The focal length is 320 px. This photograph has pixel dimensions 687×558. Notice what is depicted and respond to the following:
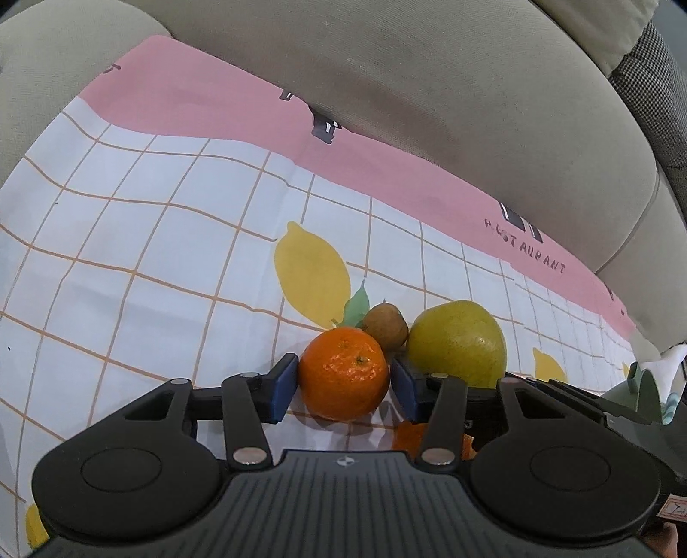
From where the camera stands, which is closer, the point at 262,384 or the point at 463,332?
the point at 262,384

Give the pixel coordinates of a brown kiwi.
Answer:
(387, 329)

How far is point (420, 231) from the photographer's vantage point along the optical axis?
25.4 cm

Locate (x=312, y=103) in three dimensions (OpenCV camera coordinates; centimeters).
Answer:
(-3.5, -19.8, 30.4)

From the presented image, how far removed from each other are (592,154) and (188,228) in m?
0.495

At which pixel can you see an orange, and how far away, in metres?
(344, 374), 0.127 metres

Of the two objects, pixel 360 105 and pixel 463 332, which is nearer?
pixel 463 332

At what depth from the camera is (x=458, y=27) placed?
244mm

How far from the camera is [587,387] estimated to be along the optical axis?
0.277 m

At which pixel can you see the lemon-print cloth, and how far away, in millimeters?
(172, 258), 158 millimeters

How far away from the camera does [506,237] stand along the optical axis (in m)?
0.325

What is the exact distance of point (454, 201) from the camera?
0.306 metres

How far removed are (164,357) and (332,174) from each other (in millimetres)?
176

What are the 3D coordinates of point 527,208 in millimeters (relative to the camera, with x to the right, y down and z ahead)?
(254, -109, 384)

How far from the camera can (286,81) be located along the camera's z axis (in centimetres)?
28.7

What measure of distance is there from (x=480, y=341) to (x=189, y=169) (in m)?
0.205

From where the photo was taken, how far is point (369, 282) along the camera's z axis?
0.675 feet

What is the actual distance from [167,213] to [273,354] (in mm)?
106

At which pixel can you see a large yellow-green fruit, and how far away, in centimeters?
[457,341], 15.1 centimeters

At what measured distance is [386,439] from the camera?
0.532 feet
